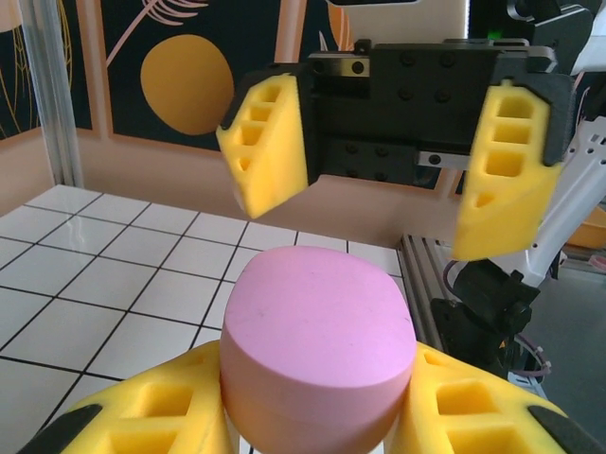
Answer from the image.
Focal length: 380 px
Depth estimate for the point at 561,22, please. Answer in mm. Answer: It's about 221 mm away.
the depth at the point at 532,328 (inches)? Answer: It's 23.6 in away.
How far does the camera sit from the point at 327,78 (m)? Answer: Roughly 0.189 m from the viewpoint.
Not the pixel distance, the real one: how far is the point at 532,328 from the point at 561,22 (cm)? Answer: 52.1 cm
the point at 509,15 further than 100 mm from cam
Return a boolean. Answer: true
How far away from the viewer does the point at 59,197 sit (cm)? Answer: Approximately 71.5 cm.
